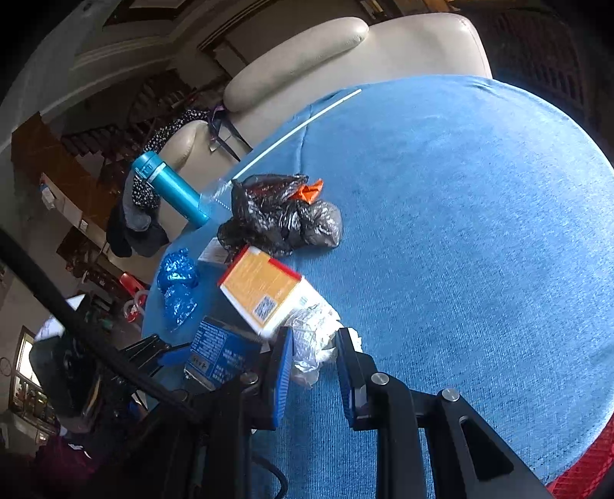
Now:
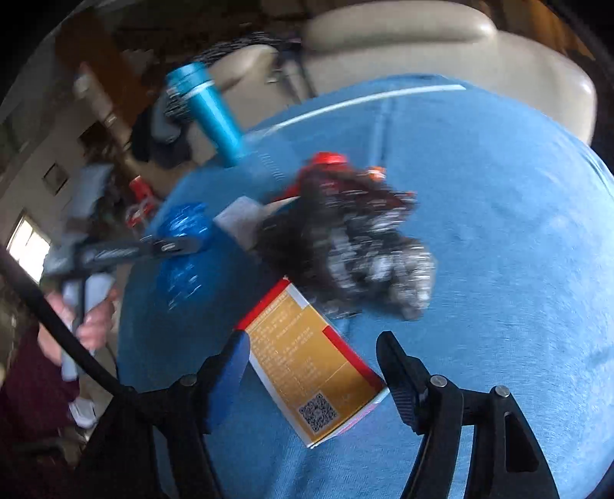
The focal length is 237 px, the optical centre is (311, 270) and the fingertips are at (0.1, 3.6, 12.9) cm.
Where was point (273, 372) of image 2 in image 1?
[240, 296]
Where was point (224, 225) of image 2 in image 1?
[204, 259]
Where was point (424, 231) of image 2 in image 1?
[335, 198]
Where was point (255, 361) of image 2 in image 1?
[230, 295]
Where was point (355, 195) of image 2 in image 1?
[268, 189]
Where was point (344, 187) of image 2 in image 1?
[258, 188]
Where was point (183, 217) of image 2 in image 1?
[173, 262]
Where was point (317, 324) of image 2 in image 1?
[265, 259]
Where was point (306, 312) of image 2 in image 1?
[259, 255]
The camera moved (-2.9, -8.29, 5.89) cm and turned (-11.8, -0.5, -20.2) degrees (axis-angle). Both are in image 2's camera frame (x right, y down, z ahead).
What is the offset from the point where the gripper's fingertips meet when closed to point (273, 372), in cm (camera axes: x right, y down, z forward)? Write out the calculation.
In image 1: (240, 296)
Lens distortion: small
Corrected for the turn = (240, 296) rotated by (11.8, 0.5, 20.2) degrees = (246, 222)
Parallax in y = 222 - 372 = -150 px
Pixels from centre = 222 - 270 = -48 px
Depth = (focal length * move down - pixels from centre * move ahead) / parallax = (237 * (-8.29) - (-48) * 5.89) / (-150) = (-1964.73 - (-282.72)) / (-150) = -1682.01 / (-150) = 11.2 cm
Right of the camera: about -1.9 cm
Down from the camera: about 5.2 cm
Offset = (right, down, depth) - fingertips = (-1.9, 5.2, 11.2) - (0.1, 3.6, 12.9) = (-2.0, 1.6, -1.7) cm
Between the fingers? maybe
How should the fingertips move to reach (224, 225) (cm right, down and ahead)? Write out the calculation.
In image 1: (204, 259)
Lens distortion: small
Corrected for the turn = (204, 259) rotated by (11.8, 0.5, 20.2) degrees = (221, 172)
Parallax in y = 172 - 225 = -53 px
Pixels from centre = 172 - 270 = -98 px
Depth = (focal length * move down - pixels from centre * move ahead) / parallax = (237 * (-8.29) - (-98) * 5.89) / (-53) = (-1964.73 - (-577.22)) / (-53) = -1387.51 / (-53) = 26.2 cm
Right of the camera: about -10.3 cm
Down from the camera: about -5.3 cm
Offset = (right, down, depth) - fingertips = (-10.3, -5.3, 26.2) - (0.1, 3.6, 12.9) = (-10.4, -8.9, 13.3) cm
Between the fingers? no
